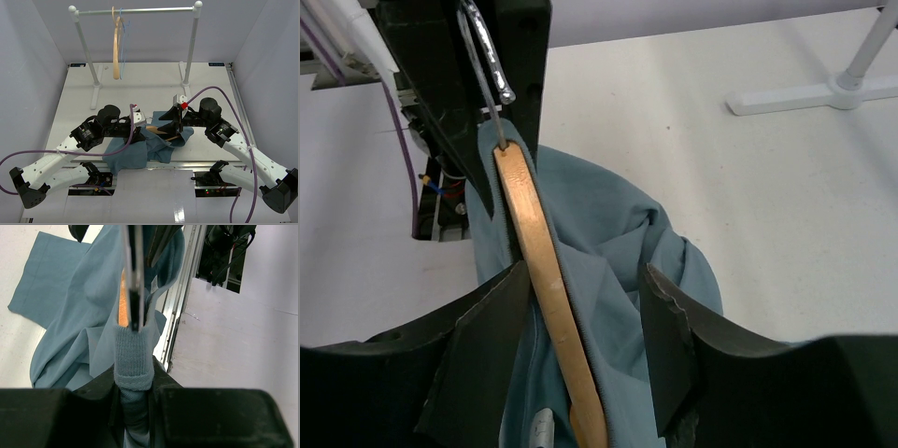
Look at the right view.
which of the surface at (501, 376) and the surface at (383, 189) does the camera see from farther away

the surface at (383, 189)

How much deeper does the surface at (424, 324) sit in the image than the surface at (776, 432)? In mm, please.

roughly 41 millimetres

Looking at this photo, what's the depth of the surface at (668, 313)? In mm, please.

roughly 92 millimetres

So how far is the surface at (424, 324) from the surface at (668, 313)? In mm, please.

roughly 59 millimetres

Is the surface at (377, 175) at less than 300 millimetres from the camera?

no

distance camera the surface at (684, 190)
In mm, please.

roughly 498 millimetres

